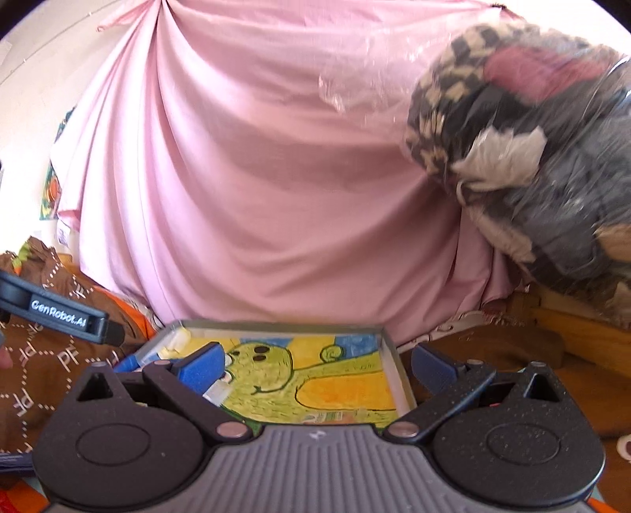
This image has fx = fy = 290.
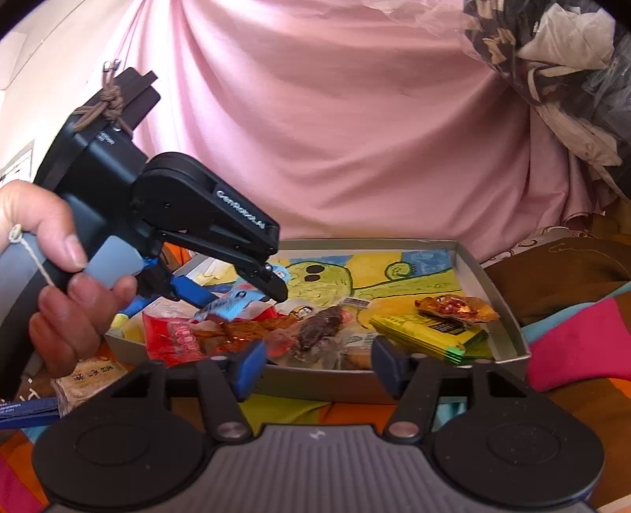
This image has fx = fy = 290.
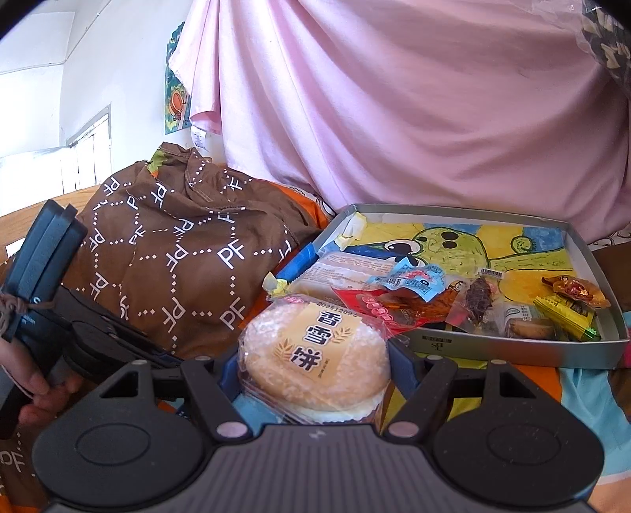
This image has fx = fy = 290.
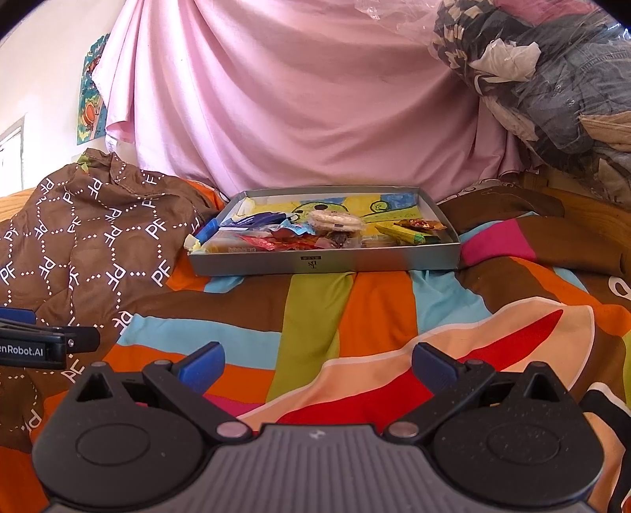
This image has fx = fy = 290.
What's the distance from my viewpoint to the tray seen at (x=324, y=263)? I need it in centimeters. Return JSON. {"value_cm": 35}
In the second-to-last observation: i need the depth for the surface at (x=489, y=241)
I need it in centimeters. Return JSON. {"value_cm": 35}
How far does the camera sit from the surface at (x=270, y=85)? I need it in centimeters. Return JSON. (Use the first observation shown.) {"value_cm": 51}
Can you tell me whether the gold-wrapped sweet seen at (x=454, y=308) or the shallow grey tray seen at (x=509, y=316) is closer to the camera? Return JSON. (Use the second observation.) {"value": "shallow grey tray"}
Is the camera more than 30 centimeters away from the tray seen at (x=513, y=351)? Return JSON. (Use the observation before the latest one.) {"value": false}
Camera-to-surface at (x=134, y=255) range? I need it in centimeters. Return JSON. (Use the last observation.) {"value_cm": 35}
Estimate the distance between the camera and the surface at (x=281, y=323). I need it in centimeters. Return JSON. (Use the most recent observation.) {"value_cm": 31}
